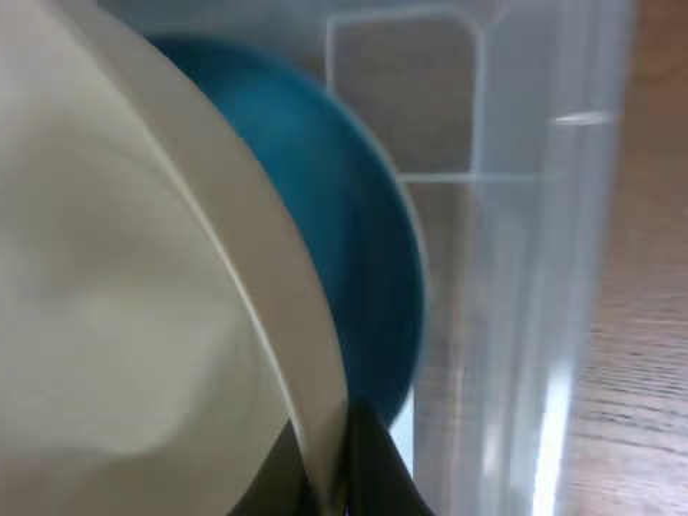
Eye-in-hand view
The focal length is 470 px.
**Question:** Camera distance of the point at (591, 278)? Reply in plain English.
**Answer:** Roughly 220 millimeters from the viewpoint.

**Question:** Which has the lower depth value, the point at (642, 58) or the point at (62, 469)? Reply in plain English.
**Answer:** It's the point at (62, 469).

**Question:** Which is closest to the camera between the point at (595, 231) and the point at (10, 439)? Reply in plain English.
**Answer:** The point at (10, 439) is closer to the camera.

